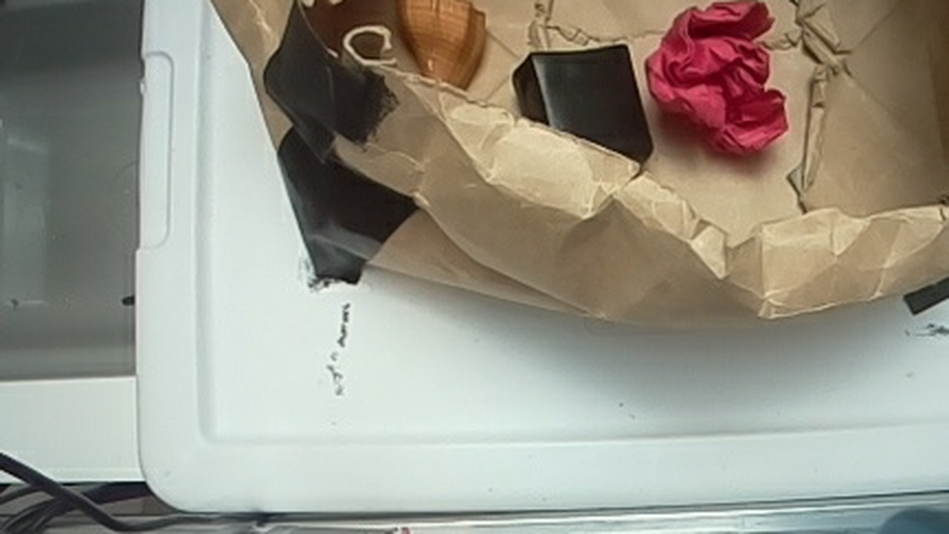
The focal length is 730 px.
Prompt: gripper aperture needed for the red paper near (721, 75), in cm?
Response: approximately 4.4 cm

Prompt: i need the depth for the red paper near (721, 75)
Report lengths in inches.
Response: approximately 10.3 in

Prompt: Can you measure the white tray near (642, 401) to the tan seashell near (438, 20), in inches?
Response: approximately 6.6 in

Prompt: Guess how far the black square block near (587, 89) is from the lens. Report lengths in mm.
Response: approximately 272 mm

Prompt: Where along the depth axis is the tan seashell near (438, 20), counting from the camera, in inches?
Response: approximately 10.9 in

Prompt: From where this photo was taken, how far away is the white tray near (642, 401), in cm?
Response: approximately 28.4 cm

